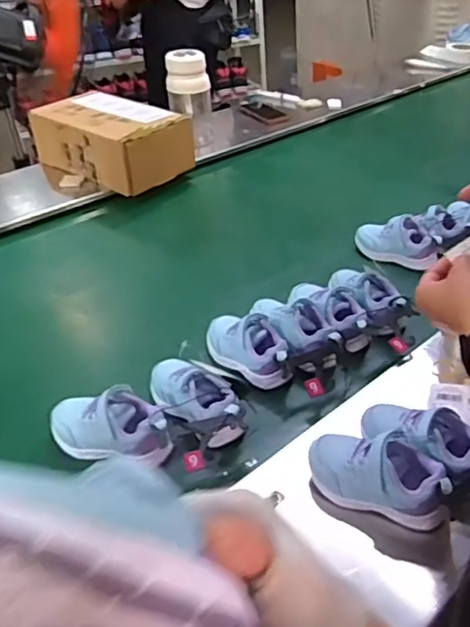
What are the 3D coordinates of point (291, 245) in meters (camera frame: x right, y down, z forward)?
(0.108, -0.129, 1.112)

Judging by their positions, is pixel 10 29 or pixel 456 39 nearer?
pixel 10 29

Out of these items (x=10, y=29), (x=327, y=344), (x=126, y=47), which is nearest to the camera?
(x=327, y=344)

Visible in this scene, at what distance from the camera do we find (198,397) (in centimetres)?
74.2

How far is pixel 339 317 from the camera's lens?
2.805 ft

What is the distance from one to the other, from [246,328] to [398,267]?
1.134 feet

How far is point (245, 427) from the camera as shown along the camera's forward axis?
2.300 ft

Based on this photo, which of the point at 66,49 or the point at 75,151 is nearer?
the point at 75,151

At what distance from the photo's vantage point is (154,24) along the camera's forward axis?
1.896 m

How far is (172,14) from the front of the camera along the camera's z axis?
6.098 ft

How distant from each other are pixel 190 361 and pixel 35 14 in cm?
128.5

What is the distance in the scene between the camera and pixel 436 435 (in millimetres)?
600

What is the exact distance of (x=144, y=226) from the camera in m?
1.187

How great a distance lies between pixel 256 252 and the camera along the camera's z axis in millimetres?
1085

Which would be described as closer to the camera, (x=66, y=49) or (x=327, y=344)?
(x=327, y=344)

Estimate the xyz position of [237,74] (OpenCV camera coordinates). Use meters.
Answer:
(0.014, -1.065, 2.631)

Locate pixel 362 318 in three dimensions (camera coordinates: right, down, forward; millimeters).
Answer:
(178, 6, 816)

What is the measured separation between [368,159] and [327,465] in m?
1.384

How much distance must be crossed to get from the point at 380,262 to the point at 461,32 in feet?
4.221

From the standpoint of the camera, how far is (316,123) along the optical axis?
5.264ft

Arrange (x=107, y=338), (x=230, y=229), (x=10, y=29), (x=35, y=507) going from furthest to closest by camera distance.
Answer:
(x=10, y=29)
(x=230, y=229)
(x=107, y=338)
(x=35, y=507)

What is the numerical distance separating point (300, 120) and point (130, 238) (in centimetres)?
70.6

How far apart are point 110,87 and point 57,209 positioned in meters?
1.388
